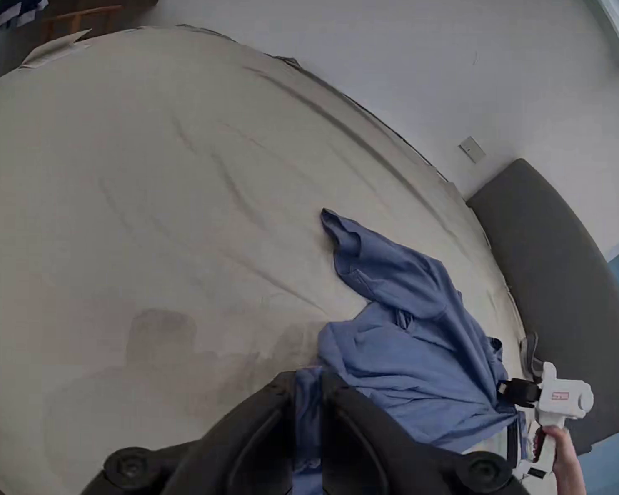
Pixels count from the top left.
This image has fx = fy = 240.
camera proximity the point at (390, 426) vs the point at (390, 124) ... point at (390, 426)
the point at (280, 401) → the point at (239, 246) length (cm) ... 16.9
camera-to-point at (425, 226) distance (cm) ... 53.4
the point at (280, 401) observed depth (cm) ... 7.8
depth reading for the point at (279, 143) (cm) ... 38.7
